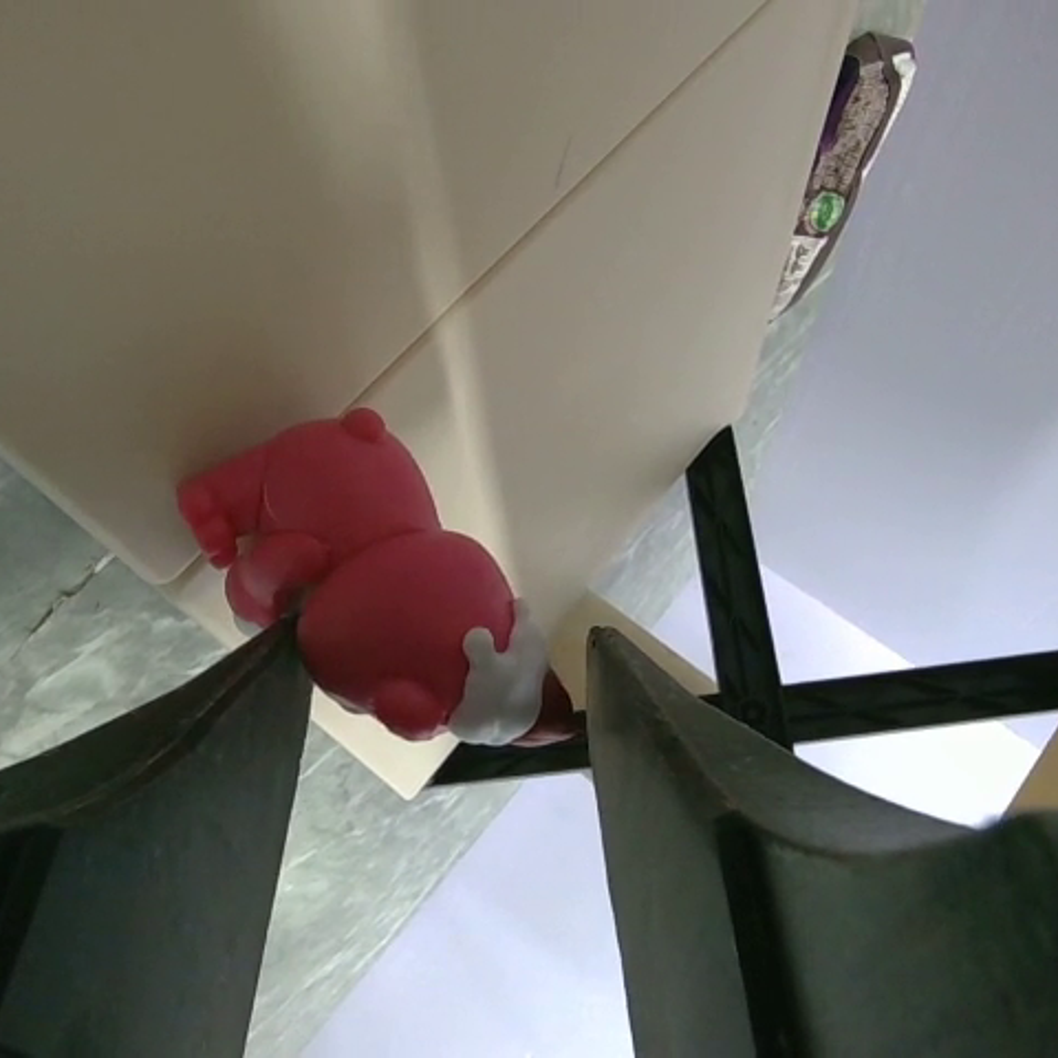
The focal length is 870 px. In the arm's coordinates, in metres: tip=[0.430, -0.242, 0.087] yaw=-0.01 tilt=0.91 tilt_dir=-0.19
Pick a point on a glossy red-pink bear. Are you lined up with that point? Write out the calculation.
Glossy red-pink bear: at (318, 519)
Where the gripper would land if lowered vertically: (445, 637)
Error right in the picture ≈ -0.002 m
Error up in the picture ≈ 0.017 m
Picture right, in the arm's axes = (cos(yaw), sin(yaw)) = (cos(-0.01), sin(-0.01)) = (1.000, -0.010)
Picture up, in the arm's axes = (-sin(yaw), cos(yaw)) = (0.010, 1.000)
Move = error right × picture right + error up × picture up = -0.002 × (1.000, -0.010) + 0.017 × (0.010, 1.000) = (-0.002, 0.017) m
Target = tip + move = (0.430, -0.242) + (-0.002, 0.017) = (0.428, -0.225) m
Distance to move = √((-0.002)² + 0.017²) = 0.017 m
Lined up (within 0.02 m)? 0.017 < 0.02, so yes
